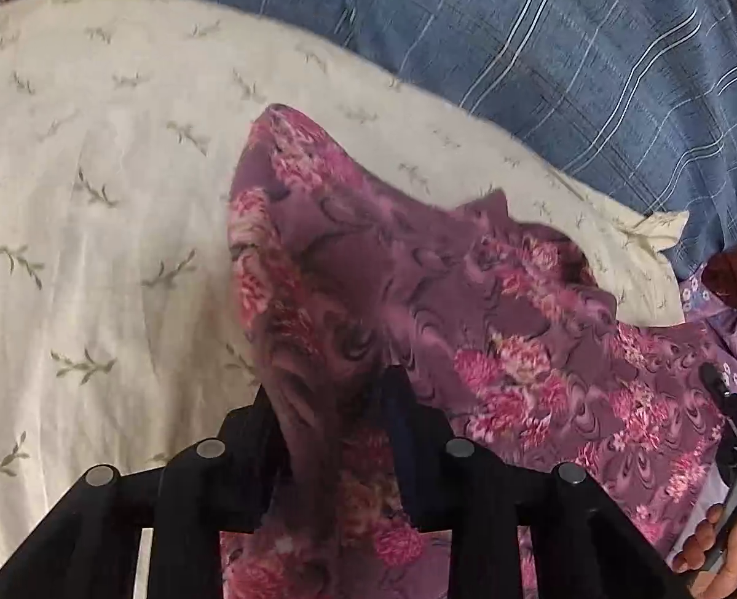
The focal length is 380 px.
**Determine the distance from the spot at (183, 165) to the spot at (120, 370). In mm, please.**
Approximately 90 millimetres

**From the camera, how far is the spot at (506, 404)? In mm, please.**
Approximately 153 millimetres

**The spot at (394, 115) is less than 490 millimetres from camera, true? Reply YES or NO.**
YES

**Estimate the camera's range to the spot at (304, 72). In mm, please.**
Approximately 195 millimetres

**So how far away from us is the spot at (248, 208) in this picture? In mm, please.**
Approximately 117 millimetres

